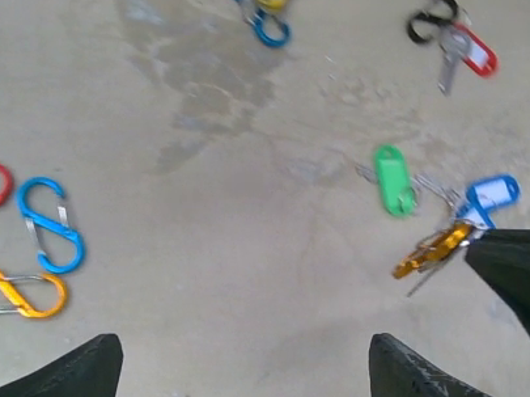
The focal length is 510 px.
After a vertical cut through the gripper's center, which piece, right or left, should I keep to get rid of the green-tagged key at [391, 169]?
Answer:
left
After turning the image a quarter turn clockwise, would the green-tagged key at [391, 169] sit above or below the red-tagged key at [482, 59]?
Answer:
above
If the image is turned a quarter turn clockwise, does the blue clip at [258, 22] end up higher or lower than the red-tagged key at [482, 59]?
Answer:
higher
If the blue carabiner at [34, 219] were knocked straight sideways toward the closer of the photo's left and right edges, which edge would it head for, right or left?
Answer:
left
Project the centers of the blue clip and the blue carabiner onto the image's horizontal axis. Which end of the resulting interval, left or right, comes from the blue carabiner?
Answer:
left
